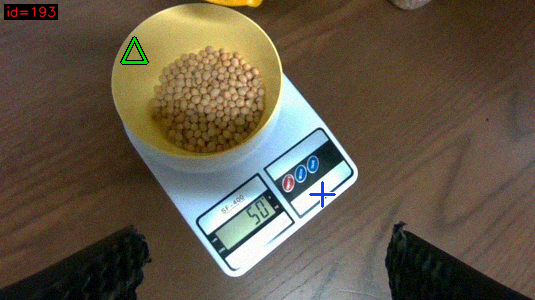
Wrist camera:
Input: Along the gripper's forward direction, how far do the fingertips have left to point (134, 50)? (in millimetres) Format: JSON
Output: {"estimate_mm": 135}
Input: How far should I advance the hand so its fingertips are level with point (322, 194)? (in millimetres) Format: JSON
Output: {"estimate_mm": 135}
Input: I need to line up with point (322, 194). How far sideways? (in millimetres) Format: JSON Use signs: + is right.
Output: {"right_mm": 48}
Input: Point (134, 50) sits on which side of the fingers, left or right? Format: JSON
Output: {"estimate": "left"}
